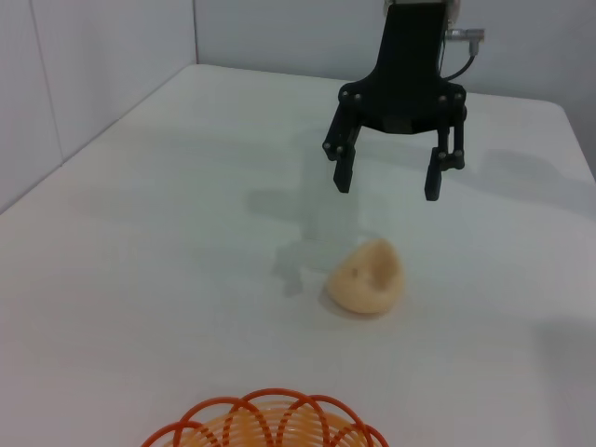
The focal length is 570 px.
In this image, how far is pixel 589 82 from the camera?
2.824ft

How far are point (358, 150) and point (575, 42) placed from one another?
0.39m

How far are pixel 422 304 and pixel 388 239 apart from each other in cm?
9.2

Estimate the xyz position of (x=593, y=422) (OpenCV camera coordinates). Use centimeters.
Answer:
(21.0, 13.7, 39.8)

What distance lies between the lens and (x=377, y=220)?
589 mm

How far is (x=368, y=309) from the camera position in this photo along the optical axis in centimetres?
46.8

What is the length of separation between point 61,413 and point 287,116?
517 millimetres

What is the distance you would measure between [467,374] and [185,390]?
0.21 metres

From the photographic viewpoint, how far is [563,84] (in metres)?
0.87

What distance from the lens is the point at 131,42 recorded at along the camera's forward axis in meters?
0.75

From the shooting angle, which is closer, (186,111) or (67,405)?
(67,405)

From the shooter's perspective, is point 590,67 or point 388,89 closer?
point 388,89

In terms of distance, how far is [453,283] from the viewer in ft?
1.68

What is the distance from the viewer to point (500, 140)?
2.496ft

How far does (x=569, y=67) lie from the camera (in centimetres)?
85.5

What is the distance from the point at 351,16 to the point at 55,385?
0.68 metres

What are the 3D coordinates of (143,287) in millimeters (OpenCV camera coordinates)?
(-127, 53, 487)

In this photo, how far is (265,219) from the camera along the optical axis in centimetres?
58.0

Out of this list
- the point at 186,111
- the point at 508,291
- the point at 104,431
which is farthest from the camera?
the point at 186,111

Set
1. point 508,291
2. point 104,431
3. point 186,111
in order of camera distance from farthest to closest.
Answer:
point 186,111 > point 508,291 > point 104,431

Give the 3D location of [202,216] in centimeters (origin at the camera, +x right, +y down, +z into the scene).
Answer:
(-9.1, -1.0, 57.8)

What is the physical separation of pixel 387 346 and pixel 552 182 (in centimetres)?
35.1

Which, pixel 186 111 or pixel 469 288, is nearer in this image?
pixel 469 288
